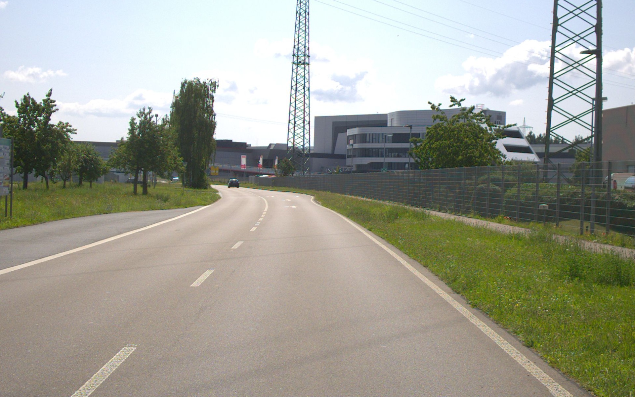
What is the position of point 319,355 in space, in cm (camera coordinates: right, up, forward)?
(4, -138, 976)

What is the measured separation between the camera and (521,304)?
13.4 meters

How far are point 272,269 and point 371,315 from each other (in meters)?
6.39

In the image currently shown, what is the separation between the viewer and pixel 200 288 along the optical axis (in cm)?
1562

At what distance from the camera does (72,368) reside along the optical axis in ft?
29.9

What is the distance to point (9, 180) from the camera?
35529mm

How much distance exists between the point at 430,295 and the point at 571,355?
213 inches

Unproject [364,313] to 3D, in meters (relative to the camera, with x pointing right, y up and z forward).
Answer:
(0.56, -1.36, 12.97)

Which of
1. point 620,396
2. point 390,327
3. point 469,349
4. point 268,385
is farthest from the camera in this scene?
point 390,327

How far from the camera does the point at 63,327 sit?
11.5 metres

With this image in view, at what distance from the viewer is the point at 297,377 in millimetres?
8684

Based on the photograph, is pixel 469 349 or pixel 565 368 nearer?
pixel 565 368

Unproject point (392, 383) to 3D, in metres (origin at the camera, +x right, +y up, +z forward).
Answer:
(0.58, -1.42, 8.56)

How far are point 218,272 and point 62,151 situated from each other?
177 feet

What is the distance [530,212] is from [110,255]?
2023cm

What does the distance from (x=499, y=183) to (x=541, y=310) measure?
32.1m

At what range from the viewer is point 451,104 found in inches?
2473

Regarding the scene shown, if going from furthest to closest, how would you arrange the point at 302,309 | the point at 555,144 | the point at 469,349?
the point at 555,144, the point at 302,309, the point at 469,349

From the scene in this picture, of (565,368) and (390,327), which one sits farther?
(390,327)

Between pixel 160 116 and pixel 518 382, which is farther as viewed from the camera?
pixel 160 116

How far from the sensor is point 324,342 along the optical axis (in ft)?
34.3

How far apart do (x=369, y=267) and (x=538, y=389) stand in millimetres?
11443

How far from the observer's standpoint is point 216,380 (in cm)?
854
